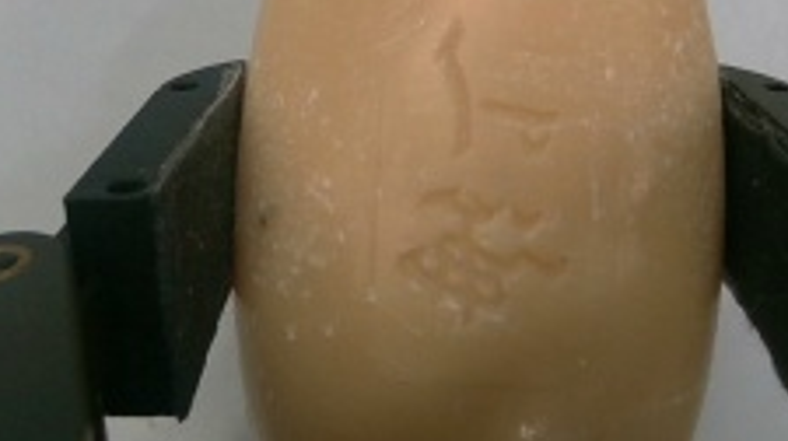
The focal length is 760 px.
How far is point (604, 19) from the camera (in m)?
0.080
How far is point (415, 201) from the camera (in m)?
0.075
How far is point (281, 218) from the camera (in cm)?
8.0
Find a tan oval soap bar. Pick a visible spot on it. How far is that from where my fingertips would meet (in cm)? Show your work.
Where the fingertips would meet: pixel (457, 104), depth ~ 10.8 cm
Tan oval soap bar: pixel (481, 145), depth ~ 7.6 cm
Forward = object depth - fingertip depth = 7.6 - 10.8 = -3.2 cm
Right of the fingertips ~ 0.1 cm
Down from the fingertips ~ 0.5 cm
Total distance = sqrt(forward**2 + right**2 + down**2) = sqrt((-3.2)**2 + 0.1**2 + 0.5**2) = 3.2 cm
